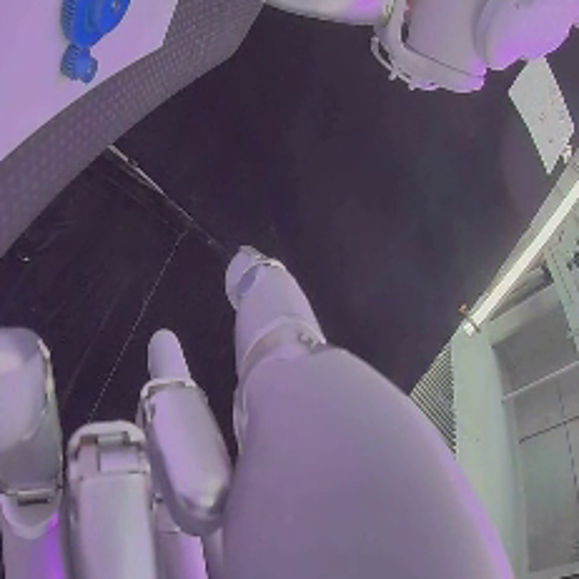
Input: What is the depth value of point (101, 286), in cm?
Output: Point (101, 286) sits about 71.9 centimeters away.
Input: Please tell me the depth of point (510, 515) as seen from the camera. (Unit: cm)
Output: Its depth is about 195.6 centimeters.
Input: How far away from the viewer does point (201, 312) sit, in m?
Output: About 0.882 meters.
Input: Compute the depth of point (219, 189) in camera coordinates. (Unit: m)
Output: The depth is 0.967 meters.
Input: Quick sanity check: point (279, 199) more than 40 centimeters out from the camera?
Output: yes
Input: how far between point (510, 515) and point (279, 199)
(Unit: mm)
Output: Looks like 2432 millimeters.
